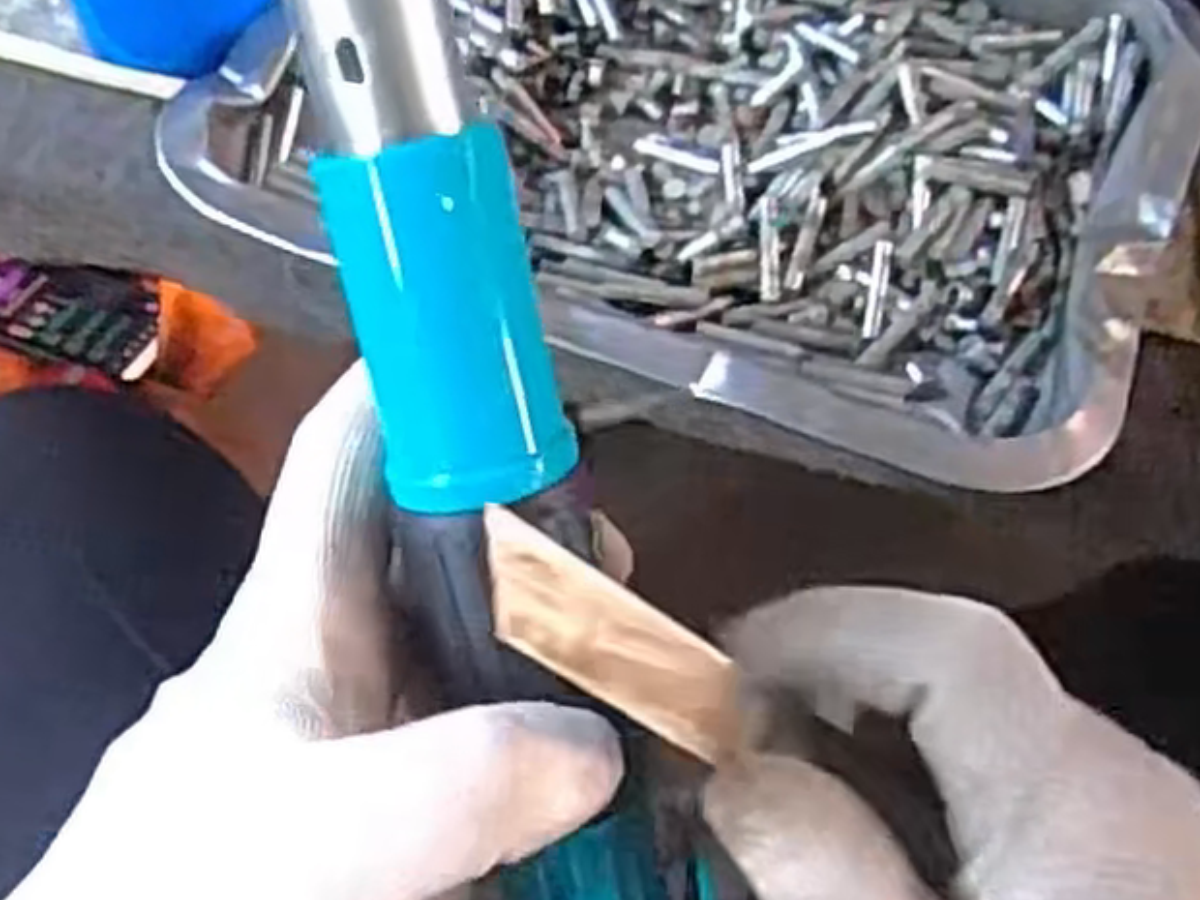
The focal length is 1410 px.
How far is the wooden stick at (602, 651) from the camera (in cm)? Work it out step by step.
Edges: (486, 560), (748, 735)
Real size ≈ 4.9 cm
Size in pixels = √((748 - 486)² + (735 - 560)²) = 315 px
Distance from the camera = focal length · real size / size in pixels = 1410 · 4.9 / 315 = 21.9 cm
